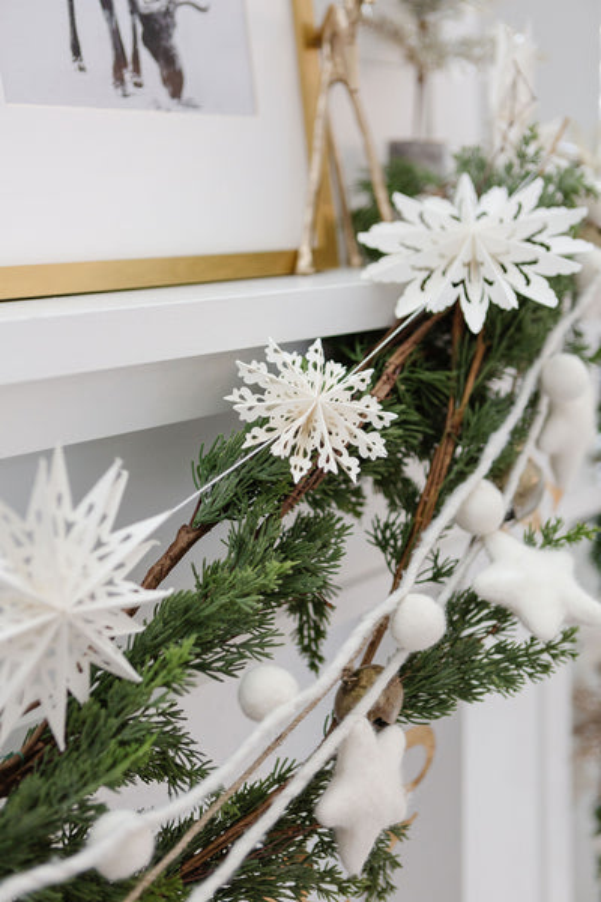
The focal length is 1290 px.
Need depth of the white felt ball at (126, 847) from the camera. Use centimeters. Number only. 51.0
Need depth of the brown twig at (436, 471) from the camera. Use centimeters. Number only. 68.8
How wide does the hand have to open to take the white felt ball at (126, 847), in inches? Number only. 1.0
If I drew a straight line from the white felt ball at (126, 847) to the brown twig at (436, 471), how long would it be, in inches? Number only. 10.6
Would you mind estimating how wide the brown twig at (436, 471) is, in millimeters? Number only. 9
